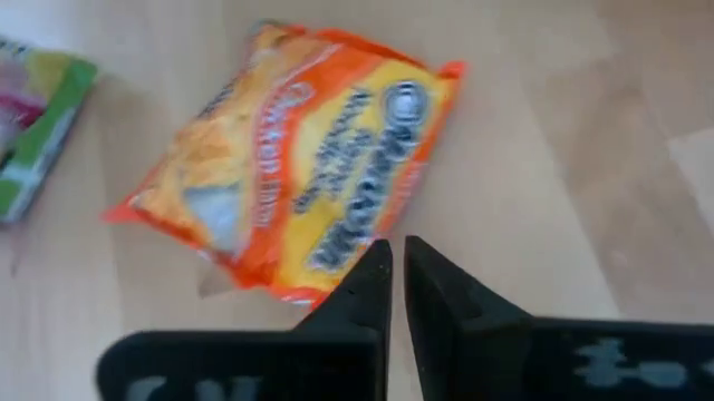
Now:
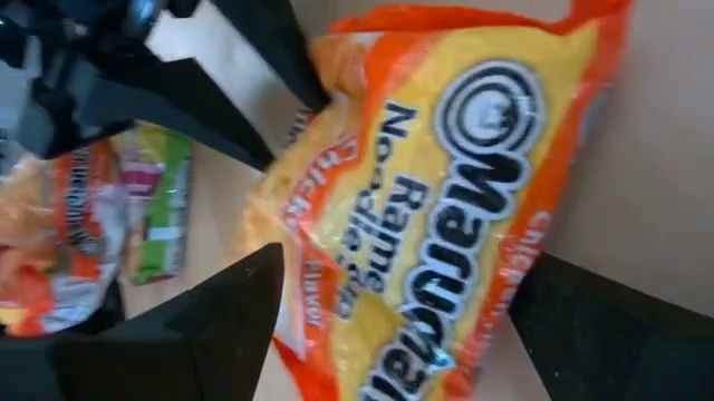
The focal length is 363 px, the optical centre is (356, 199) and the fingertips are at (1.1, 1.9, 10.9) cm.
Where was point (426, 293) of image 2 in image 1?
[364, 194]
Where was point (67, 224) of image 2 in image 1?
out of view
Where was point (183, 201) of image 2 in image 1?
[57, 146]
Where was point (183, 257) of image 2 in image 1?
[30, 209]
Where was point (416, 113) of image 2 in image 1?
[370, 96]
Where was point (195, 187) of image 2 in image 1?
[76, 138]
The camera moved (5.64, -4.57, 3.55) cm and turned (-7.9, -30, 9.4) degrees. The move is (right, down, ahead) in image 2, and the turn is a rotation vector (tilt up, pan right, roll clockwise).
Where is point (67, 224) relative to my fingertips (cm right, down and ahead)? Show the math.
Match in image 1: out of view, so can't triangulate
Estimated depth: about 20.4 cm
Right of the camera: about -16.5 cm
Down from the camera: about 1.4 cm
From the fingertips = (right, down, depth) - fingertips = (-16.5, 1.4, 20.4) - (1.1, 1.9, 10.9) = (-17.6, -0.5, 9.5) cm
Would the fingertips close on that exact spot? no
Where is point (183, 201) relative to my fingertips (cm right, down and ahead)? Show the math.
Match in image 1: (57, 146)
Lens distortion: small
Without the rotation = (57, 146) rotated by (7.9, 30, -9.4) degrees = (285, 137)
Disparity in x = 285 - 183 = 102 px
Pixels from centre = 285 - 356 = -71 px
Depth = (focal length * move right - pixels from centre * move ahead) / disparity = (363 * 5.64 - (-71) * 3.55) / 102 = (2047.32 - (-252.05)) / 102 = 2299.37 / 102 = 22.5 cm
Right of the camera = (x - centre x) * depth / focal length = (183 - 356) * 22.5 / 363 = -10.7 cm
Down from the camera = (y - centre y) * depth / focal length = (201 - 199) * 22.5 / 363 = 0.1 cm
From the fingertips = (right, down, depth) - fingertips = (-10.7, 0.1, 22.5) - (1.1, 1.9, 10.9) = (-11.8, -1.8, 11.6) cm
Would the fingertips close on that exact spot? no
